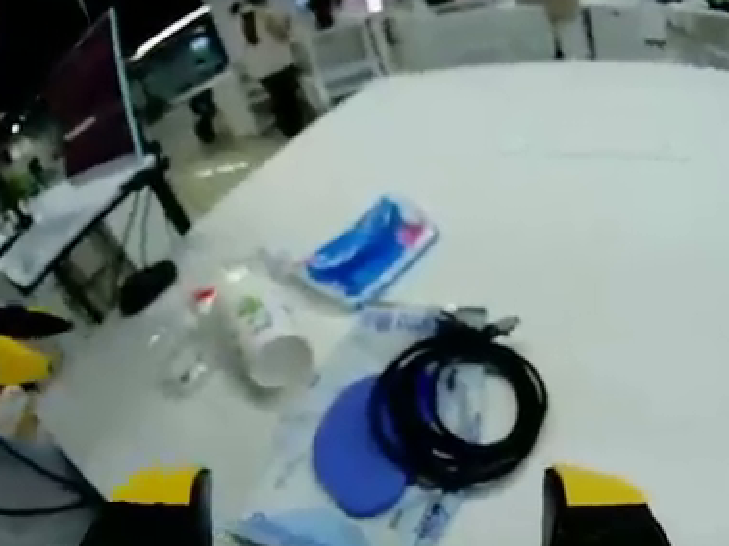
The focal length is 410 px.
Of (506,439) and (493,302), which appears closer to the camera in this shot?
(506,439)

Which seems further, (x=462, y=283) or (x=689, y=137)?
(x=689, y=137)

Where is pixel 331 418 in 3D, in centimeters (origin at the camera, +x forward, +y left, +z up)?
(26.3, 2.2, -9.8)

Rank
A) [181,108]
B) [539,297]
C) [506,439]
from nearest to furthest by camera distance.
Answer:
[506,439]
[539,297]
[181,108]

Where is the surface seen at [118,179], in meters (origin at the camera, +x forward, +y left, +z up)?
(0.495, 0.349, 0.137)

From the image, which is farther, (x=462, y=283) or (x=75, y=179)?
(x=75, y=179)

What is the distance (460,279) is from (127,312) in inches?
16.79

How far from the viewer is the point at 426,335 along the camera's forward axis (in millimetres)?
291

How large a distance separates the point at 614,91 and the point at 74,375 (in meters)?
1.008

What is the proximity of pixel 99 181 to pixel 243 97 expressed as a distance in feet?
11.991

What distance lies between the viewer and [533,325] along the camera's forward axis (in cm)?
28.6

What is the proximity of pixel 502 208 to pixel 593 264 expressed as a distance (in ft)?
0.421

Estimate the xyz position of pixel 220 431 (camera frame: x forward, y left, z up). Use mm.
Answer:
(294, 115, -126)

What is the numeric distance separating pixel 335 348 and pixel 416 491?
14.7cm

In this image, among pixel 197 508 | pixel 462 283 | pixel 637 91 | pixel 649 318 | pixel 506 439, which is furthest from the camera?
pixel 637 91

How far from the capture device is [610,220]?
350mm

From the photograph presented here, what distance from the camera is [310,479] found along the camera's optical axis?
234 mm

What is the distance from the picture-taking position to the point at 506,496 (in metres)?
0.196

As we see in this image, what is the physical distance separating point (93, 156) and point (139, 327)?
0.340 metres

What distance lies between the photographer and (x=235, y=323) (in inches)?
11.94

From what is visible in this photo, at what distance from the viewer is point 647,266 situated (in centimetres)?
29.1

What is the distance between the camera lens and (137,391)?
0.361 m

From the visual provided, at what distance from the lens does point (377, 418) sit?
250 millimetres
